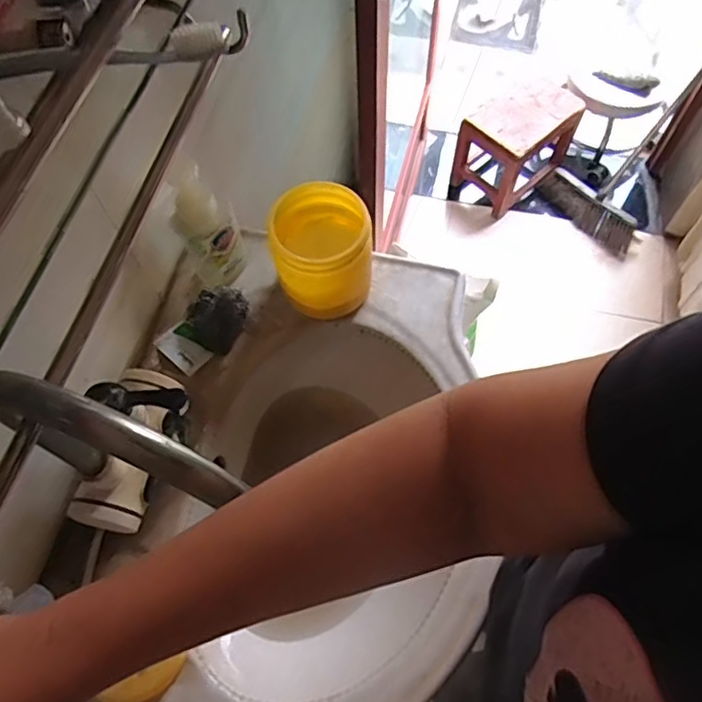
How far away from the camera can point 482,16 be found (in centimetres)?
207.8

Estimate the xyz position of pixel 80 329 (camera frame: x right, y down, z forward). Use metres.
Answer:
(-0.164, -0.013, 0.357)

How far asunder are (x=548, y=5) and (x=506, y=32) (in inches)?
8.54

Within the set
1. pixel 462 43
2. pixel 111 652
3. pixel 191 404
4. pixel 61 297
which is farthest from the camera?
pixel 462 43

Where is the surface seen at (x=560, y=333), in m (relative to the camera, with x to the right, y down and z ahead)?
(0.573, -0.047, 1.610)

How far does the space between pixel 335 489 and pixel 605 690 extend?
0.132 m

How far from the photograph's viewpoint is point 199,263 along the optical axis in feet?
2.367

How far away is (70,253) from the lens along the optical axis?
532 mm

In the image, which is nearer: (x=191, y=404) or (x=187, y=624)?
(x=187, y=624)

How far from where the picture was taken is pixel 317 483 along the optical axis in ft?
0.913

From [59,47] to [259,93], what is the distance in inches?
37.06

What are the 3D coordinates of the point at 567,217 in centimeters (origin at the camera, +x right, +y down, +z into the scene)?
(61.9, -38.2, 168.4)

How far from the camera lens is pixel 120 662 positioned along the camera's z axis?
0.804 ft

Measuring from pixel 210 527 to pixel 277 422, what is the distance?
2.047 ft

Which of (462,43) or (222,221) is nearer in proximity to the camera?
(222,221)

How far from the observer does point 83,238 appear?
0.542 m

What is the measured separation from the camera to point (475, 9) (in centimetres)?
208.3

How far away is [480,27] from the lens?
2059 mm

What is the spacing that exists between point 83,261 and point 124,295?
7.3 cm

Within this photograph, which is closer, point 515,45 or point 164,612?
point 164,612

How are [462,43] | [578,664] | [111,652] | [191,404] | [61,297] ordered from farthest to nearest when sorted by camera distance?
[462,43] > [191,404] > [61,297] > [111,652] > [578,664]

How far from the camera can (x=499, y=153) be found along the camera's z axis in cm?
154.2

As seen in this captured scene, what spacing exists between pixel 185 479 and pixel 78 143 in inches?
12.03
